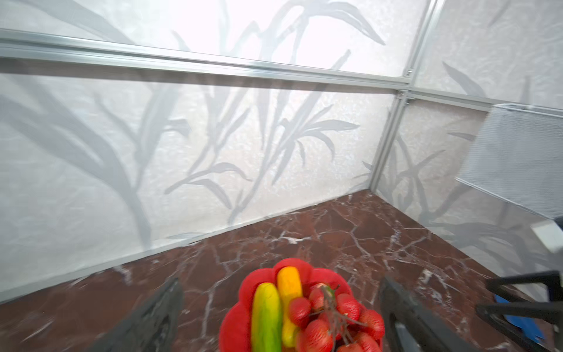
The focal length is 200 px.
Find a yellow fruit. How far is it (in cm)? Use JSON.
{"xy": [266, 302], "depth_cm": 34.5}
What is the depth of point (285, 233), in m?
0.558
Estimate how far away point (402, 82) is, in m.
0.640
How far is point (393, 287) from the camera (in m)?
0.082
